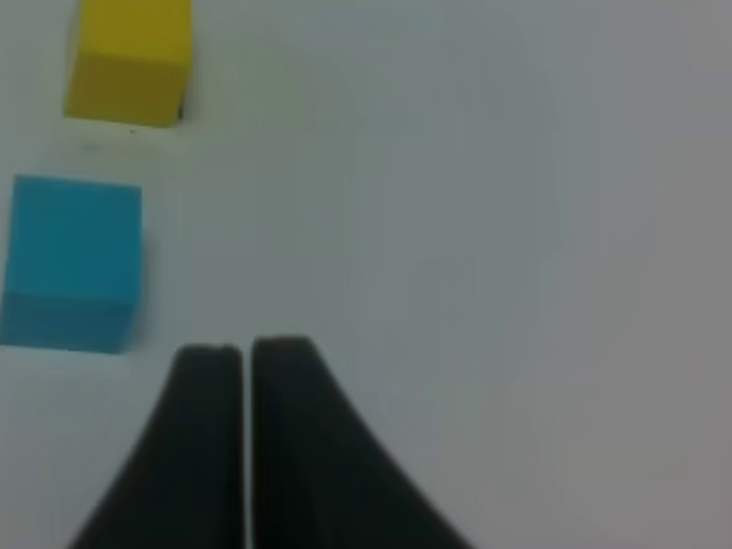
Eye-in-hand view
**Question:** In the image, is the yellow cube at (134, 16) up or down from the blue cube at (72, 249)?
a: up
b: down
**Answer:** a: up

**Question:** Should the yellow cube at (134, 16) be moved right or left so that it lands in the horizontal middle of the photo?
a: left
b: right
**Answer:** b: right

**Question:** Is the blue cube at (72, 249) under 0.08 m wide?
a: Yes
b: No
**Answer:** a: Yes

